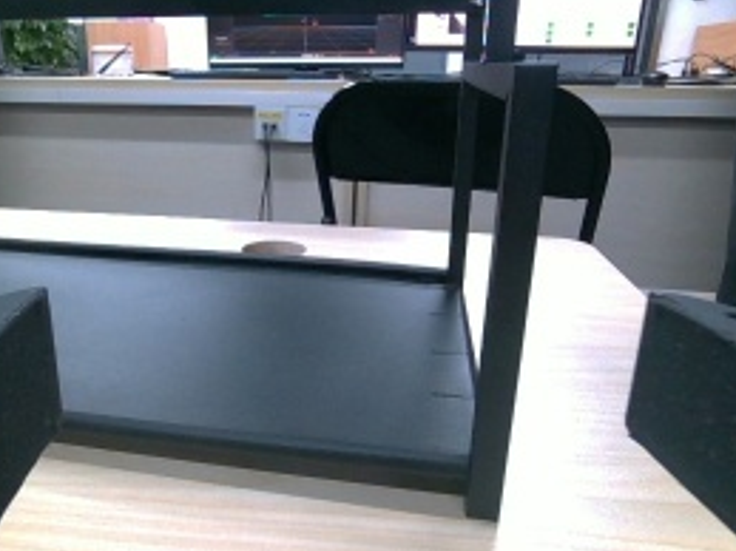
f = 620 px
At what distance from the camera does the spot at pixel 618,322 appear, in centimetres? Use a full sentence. The spot at pixel 618,322 appears at a camera distance of 44.6 centimetres.
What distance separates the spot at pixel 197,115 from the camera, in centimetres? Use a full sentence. The depth of the spot at pixel 197,115 is 163.9 centimetres.
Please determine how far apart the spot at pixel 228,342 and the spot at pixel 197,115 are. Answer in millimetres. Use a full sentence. A string stretched from the spot at pixel 228,342 to the spot at pixel 197,115 would measure 1436 millimetres.
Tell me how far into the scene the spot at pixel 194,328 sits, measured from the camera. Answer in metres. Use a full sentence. The range from the camera to the spot at pixel 194,328 is 0.356 metres.
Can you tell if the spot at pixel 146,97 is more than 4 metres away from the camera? Nope.
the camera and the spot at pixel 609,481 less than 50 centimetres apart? Yep.
